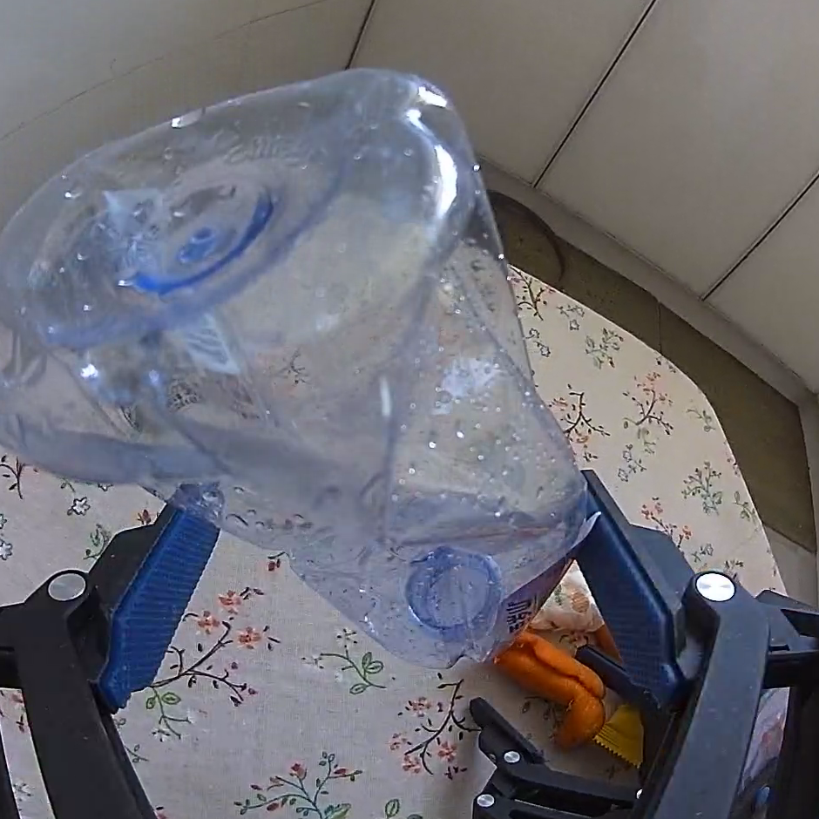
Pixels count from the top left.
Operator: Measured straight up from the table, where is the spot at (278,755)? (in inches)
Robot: around 0.0in
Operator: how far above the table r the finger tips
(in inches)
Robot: around 6.1in
